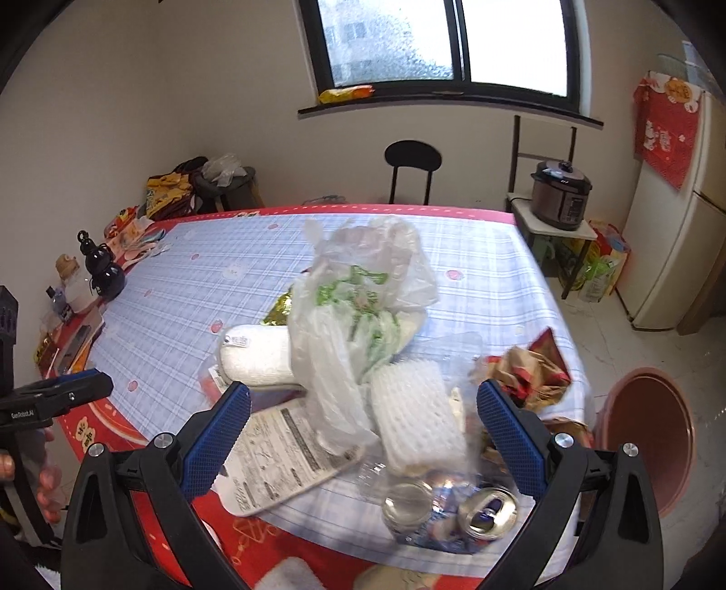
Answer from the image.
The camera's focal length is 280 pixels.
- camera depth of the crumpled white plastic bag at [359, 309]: 26.2 centimetres
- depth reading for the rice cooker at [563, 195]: 85.4 centimetres
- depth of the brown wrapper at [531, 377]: 22.2 centimetres
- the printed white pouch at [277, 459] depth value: 25.0 centimetres
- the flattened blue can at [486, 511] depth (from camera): 17.5 centimetres
